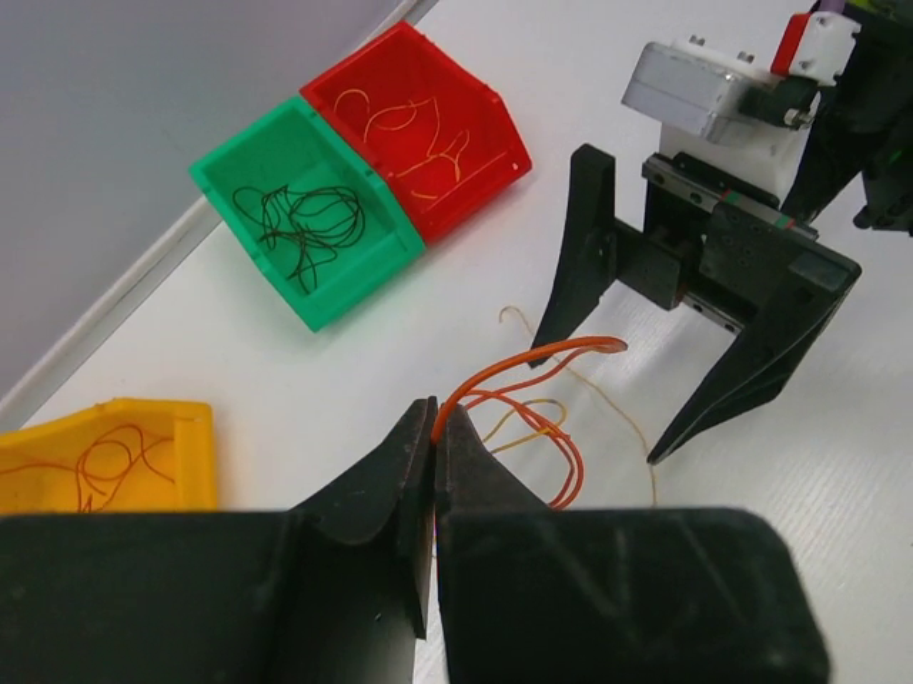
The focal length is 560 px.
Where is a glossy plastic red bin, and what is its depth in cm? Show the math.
Position in the image: (432, 128)
Endpoints: (361, 49), (488, 200)
Span in pixels = sqrt((488 - 361)^2 + (200 - 49)^2) = 197 px
Actual span: about 18.3 cm
Distance = focal length * actual span / span in pixels = 560 * 18.3 / 197 = 52.0 cm
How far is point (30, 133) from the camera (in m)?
0.429
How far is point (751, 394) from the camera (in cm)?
26.2
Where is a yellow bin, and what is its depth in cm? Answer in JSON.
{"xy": [124, 455], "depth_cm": 46.3}
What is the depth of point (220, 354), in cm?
50.1
